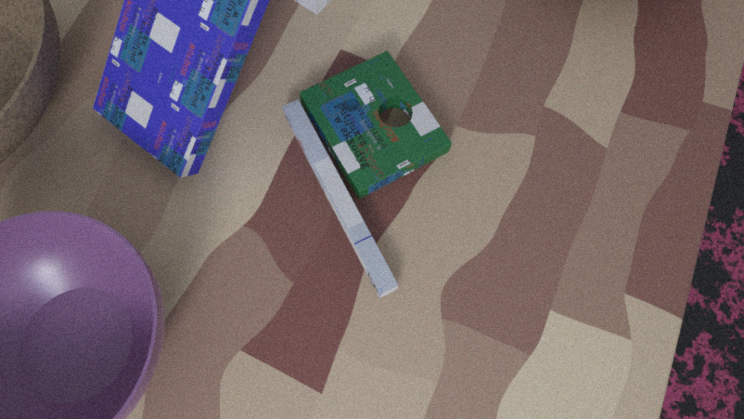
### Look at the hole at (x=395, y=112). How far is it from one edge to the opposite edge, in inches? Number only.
0.9

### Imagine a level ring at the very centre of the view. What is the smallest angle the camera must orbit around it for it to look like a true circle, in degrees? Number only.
20

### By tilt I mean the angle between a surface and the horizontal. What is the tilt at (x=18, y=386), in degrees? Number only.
35

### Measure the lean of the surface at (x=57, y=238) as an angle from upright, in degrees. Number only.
28

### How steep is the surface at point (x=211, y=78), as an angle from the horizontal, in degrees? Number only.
41

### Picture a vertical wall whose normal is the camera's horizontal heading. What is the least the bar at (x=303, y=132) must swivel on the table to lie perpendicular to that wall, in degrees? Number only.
32

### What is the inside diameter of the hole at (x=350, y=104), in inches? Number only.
0.4

